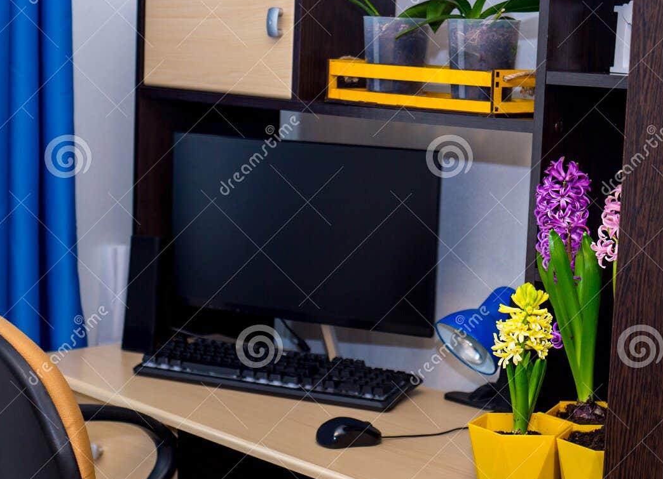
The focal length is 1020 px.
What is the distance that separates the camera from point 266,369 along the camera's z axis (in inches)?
82.2

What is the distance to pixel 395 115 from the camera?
1.92 metres

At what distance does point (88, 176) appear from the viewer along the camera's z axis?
248 cm

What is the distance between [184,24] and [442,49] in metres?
0.59

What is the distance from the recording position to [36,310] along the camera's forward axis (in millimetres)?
2309

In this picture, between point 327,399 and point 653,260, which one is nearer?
point 653,260

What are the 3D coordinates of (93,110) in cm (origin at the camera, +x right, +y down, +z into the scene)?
(-57, -31, 248)

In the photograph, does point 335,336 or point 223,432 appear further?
point 335,336

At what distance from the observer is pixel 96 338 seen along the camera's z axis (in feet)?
8.24

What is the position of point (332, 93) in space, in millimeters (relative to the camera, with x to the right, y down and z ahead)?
(1, -295, 2072)

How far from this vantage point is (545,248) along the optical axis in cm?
160

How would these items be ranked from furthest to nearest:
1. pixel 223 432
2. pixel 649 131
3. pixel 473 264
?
1. pixel 473 264
2. pixel 223 432
3. pixel 649 131

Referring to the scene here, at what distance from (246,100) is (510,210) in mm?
606

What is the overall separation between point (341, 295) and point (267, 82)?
0.47 metres

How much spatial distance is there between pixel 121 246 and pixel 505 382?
1.06 metres

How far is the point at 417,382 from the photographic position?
2.07 m

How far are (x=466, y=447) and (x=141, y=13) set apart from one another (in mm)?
1286

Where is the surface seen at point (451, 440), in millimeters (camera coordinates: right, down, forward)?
(215, 360, 1811)

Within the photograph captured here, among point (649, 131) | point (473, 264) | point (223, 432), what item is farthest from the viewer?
point (473, 264)

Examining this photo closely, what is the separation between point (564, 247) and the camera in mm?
1565

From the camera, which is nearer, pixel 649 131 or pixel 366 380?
pixel 649 131

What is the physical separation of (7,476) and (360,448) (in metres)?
0.59

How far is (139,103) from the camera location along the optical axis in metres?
2.41
